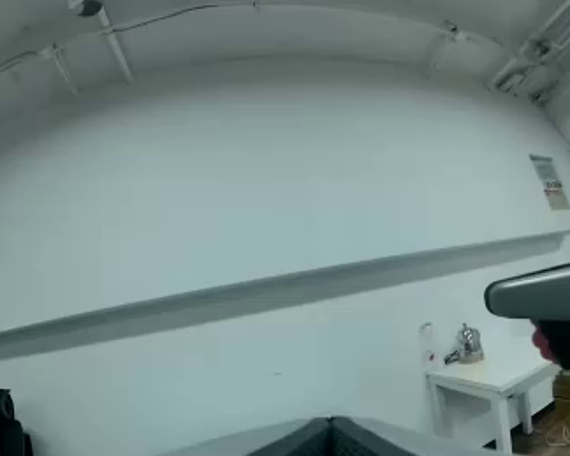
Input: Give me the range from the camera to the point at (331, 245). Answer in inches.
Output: Close to 56.2 in.
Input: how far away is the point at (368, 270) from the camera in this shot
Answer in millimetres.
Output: The point at (368, 270) sits about 1530 mm away.
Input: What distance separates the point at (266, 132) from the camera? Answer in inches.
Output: Its depth is about 67.0 in.
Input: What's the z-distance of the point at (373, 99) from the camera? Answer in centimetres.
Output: The depth is 190.1 cm.
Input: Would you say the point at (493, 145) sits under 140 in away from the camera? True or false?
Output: True
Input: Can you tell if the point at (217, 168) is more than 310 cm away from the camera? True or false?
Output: False
